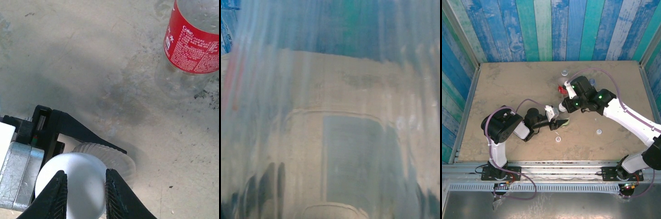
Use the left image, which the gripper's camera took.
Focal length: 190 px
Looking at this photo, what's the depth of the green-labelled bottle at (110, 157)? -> approx. 0.168 m
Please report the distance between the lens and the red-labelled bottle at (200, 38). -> approx. 0.142 m
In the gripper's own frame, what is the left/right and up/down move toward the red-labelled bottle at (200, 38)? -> 0.085 m right, 0.058 m up
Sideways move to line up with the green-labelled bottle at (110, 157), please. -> 0.021 m right
